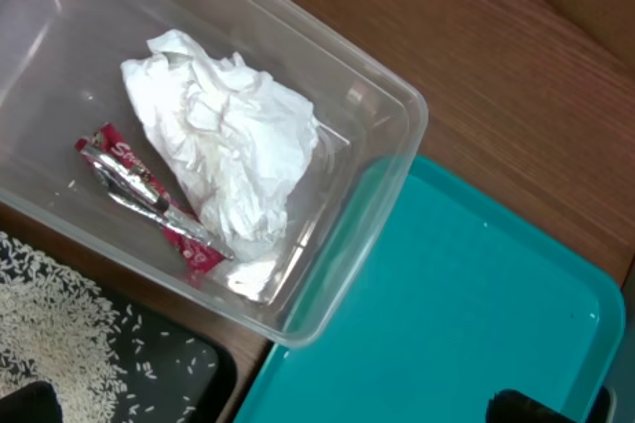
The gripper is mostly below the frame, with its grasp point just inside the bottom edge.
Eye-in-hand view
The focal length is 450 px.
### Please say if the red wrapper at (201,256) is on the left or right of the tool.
left

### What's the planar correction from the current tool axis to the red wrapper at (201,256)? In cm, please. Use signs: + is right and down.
(-5.7, 8.3)

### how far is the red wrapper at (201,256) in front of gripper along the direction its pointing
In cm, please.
23.3

